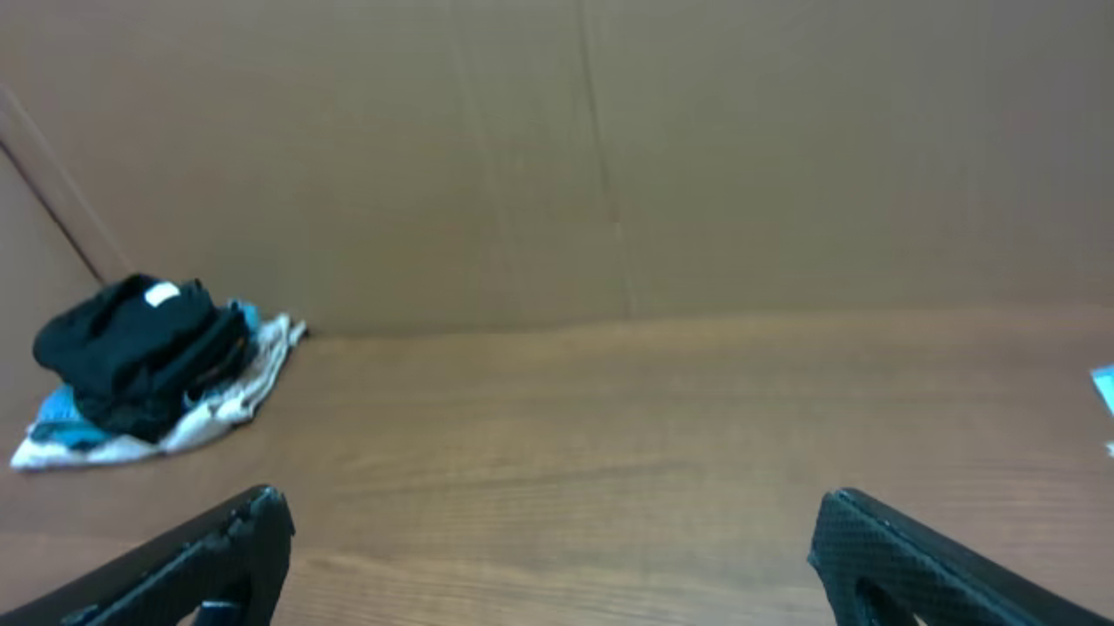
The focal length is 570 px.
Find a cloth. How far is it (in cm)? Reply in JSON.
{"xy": [136, 345], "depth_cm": 65.3}
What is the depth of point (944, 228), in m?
0.599
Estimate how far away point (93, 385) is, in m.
0.654
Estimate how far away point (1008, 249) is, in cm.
59.5
